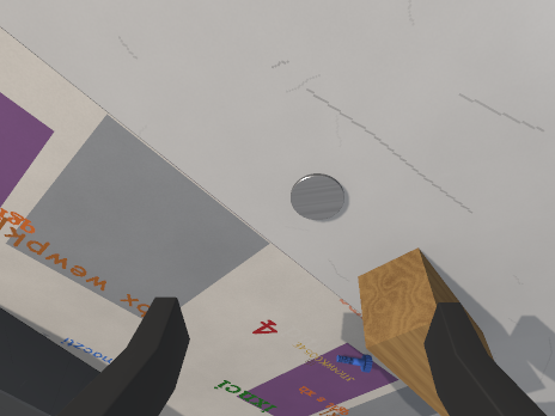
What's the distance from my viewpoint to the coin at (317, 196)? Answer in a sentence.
The scene depth at the coin at (317, 196) is 5.8 inches.
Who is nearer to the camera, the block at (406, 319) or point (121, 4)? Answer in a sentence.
Weighing the block at (406, 319) against point (121, 4) for camera distance, the nearer is point (121, 4).
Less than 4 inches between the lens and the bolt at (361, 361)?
No
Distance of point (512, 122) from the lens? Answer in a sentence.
In this image, the depth of point (512, 122) is roughly 4.9 inches.
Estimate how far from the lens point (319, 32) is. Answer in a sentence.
The distance between the camera and point (319, 32) comes out to 4.5 inches.
